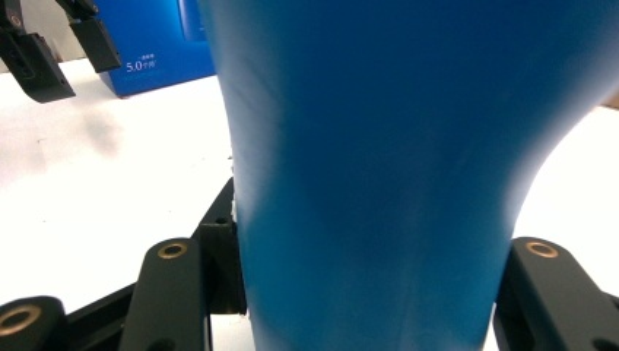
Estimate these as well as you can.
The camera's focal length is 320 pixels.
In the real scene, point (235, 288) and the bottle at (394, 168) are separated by 5 centimetres, point to point.
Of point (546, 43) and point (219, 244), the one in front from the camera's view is point (546, 43).
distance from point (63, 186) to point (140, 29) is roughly 21 centimetres
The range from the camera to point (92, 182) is 24 centimetres.
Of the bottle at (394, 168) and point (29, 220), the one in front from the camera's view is the bottle at (394, 168).
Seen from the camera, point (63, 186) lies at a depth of 23 centimetres.
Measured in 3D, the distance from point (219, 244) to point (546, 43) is 7 centimetres.
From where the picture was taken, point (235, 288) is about 8 centimetres away.
